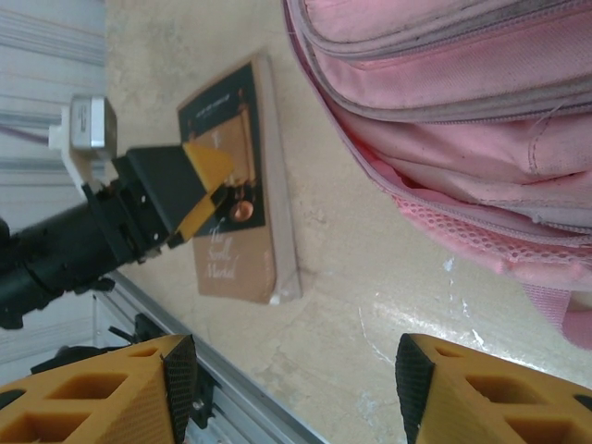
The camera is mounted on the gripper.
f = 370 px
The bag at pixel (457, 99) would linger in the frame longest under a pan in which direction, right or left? right
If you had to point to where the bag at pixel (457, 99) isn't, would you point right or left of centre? left
